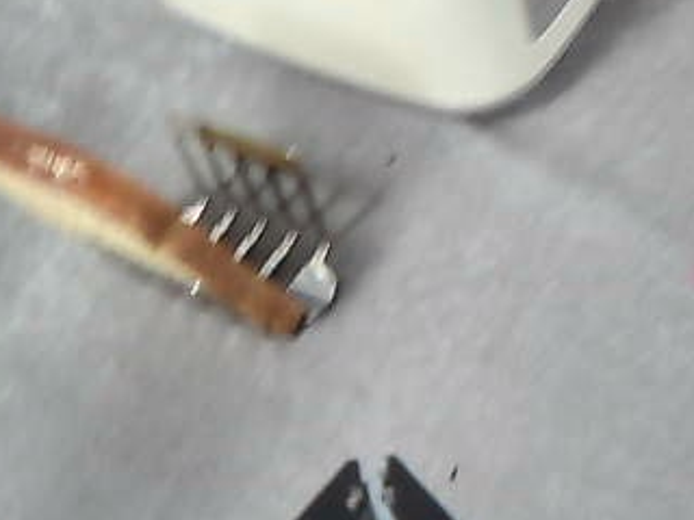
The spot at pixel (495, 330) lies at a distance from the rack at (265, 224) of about 13cm.
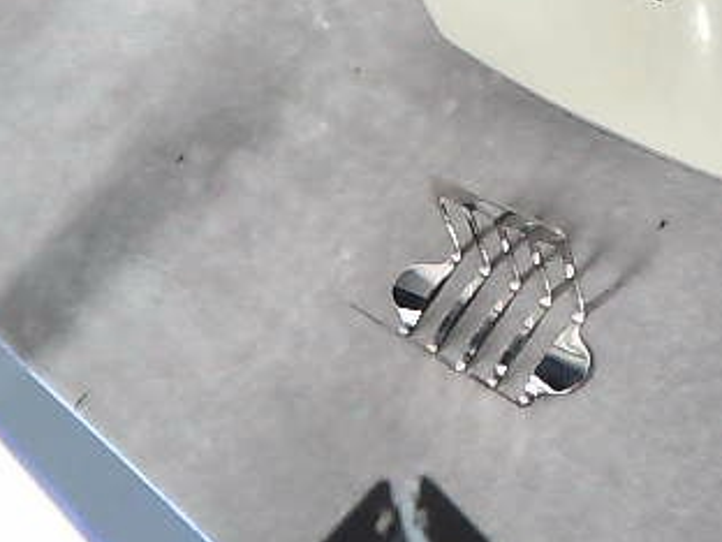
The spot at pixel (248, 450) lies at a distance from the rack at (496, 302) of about 14cm.
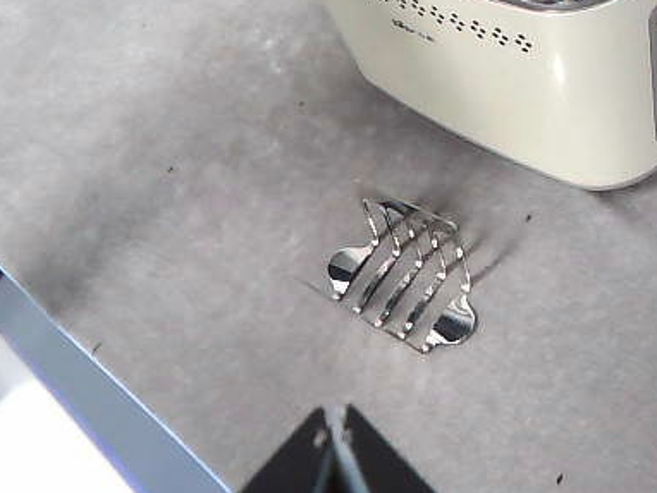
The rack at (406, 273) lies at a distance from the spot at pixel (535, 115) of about 13cm.
